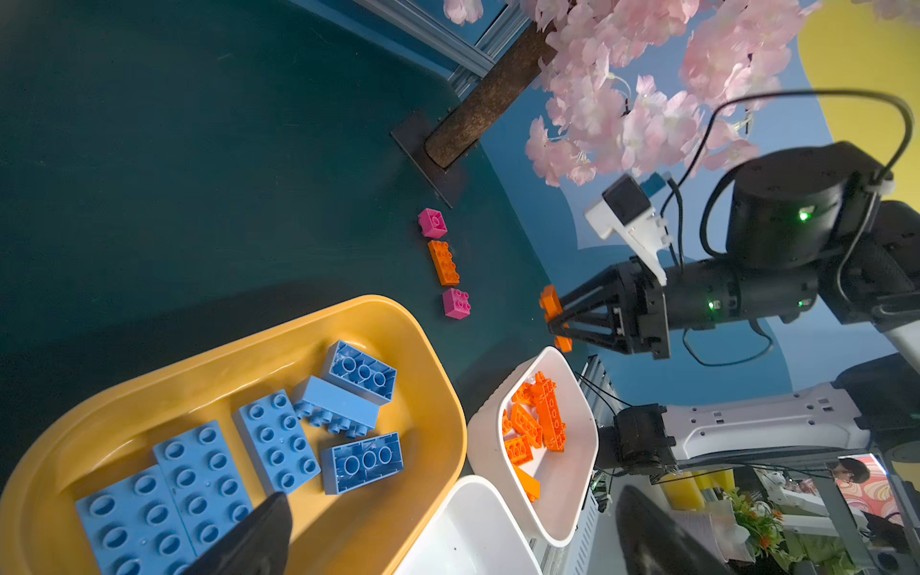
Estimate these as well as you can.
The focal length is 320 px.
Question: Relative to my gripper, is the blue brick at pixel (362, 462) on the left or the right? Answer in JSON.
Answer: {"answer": "left"}

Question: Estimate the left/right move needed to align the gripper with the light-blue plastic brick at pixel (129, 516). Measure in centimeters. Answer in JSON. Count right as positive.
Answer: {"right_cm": -16.4}

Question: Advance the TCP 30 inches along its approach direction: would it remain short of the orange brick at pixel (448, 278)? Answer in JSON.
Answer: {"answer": false}

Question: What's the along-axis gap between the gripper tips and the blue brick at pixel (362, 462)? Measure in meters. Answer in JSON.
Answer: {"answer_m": 0.125}

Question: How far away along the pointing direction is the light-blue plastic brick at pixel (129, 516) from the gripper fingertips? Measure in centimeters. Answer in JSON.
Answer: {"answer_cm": 4.6}

